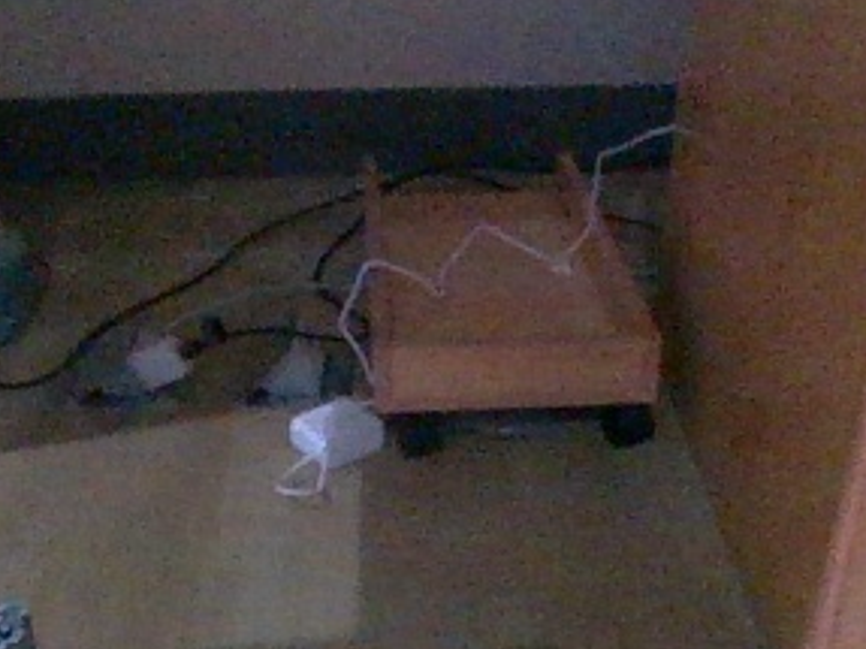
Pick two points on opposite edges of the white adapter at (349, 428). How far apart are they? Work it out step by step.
Actual size ≈ 7.9 cm
Opposite edges: (298, 449), (379, 417)
Apparent size = √((379 - 298)² + (449 - 417)²) = 87 px
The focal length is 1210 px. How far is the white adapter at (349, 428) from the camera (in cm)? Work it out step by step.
Distance from the camera = focal length × actual size / apparent size = 1210 × 7.9 / 87 = 109.9 cm
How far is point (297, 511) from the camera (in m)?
1.014
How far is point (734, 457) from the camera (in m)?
0.932
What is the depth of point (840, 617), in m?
0.754
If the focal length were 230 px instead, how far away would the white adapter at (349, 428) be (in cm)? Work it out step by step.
Distance from the camera = focal length × actual size / apparent size = 230 × 7.9 / 87 = 20.9 cm
